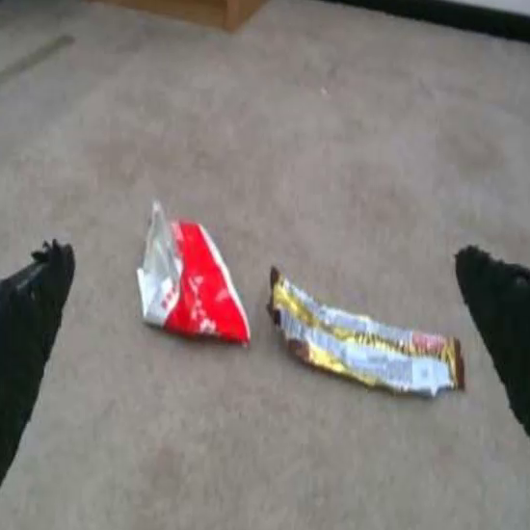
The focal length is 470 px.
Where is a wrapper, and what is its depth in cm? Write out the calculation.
Position in the image: (363, 347)
Edge pixels: (269, 307), (464, 383)
Span in the image = √((464 − 269)² + (383 − 307)²) = 209 px
Real span ≈ 19.5 cm
Distance = focal length × real span / span in the image = 470 × 19.5 / 209 = 43.9 cm
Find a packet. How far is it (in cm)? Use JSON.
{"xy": [195, 286], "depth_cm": 48.1}
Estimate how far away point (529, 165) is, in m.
0.740
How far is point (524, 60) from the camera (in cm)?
105.0
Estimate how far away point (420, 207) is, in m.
0.648
